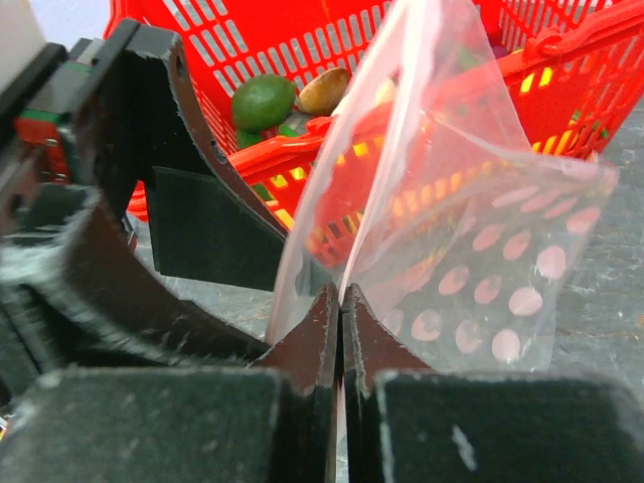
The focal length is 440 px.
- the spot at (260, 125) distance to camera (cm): 54.3
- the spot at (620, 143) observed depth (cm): 47.3
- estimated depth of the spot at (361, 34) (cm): 54.8
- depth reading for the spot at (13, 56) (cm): 10.2
